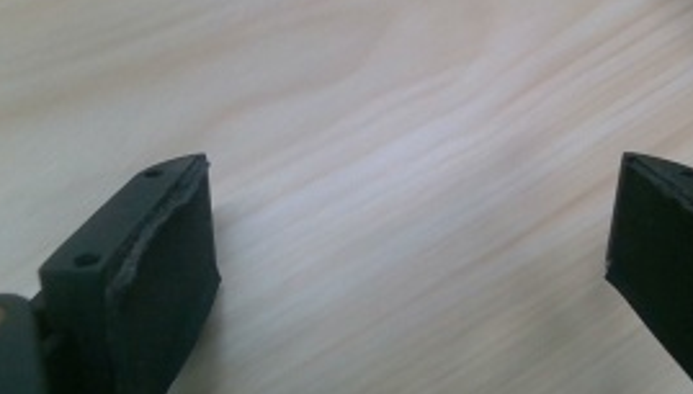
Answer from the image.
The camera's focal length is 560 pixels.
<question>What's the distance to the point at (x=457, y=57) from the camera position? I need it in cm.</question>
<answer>13.2 cm</answer>
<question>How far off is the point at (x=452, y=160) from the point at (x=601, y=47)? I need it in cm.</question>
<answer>5.4 cm</answer>
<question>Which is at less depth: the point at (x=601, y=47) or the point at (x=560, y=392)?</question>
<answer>the point at (x=560, y=392)</answer>
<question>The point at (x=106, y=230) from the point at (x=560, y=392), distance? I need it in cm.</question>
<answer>8.7 cm</answer>
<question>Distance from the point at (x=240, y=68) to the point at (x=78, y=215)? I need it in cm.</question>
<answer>4.5 cm</answer>
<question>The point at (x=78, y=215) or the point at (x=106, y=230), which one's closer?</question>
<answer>the point at (x=106, y=230)</answer>
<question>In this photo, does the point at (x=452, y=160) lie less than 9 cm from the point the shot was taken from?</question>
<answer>no</answer>
